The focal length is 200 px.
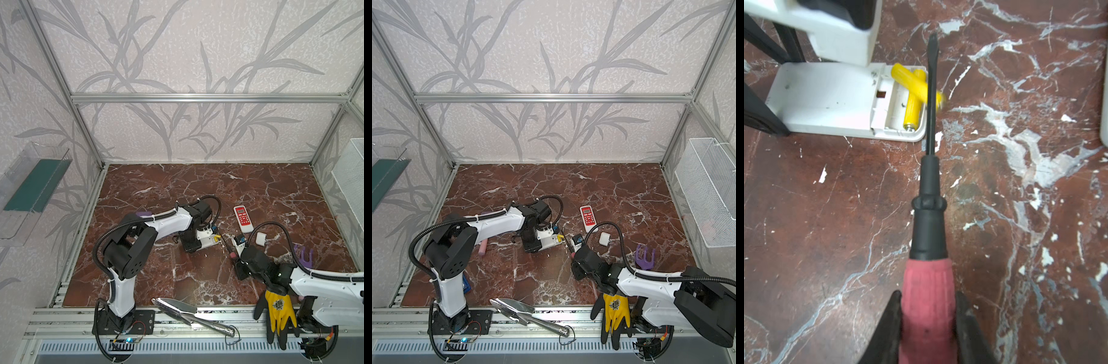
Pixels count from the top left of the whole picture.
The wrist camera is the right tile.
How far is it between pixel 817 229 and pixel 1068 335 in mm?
159

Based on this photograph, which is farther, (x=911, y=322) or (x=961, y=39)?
(x=961, y=39)

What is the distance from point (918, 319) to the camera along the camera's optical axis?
73mm

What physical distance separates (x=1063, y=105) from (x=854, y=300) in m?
0.182

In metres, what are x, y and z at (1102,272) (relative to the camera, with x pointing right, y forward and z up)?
(0.096, 0.112, -0.046)

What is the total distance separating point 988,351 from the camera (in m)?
0.062

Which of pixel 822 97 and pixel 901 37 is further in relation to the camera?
pixel 901 37

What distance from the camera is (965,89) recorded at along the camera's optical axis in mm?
157

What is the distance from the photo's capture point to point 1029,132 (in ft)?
0.461

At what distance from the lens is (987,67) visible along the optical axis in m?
0.160

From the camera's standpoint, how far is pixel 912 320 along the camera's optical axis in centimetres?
7.4

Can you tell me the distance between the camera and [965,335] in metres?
0.067

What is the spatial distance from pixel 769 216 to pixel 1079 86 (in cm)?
23.8

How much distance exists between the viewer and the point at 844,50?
94 millimetres

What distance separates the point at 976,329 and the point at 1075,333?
0.244ft

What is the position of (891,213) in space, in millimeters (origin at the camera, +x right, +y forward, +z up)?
(-24, 137, -20)

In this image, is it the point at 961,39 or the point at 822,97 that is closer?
the point at 822,97
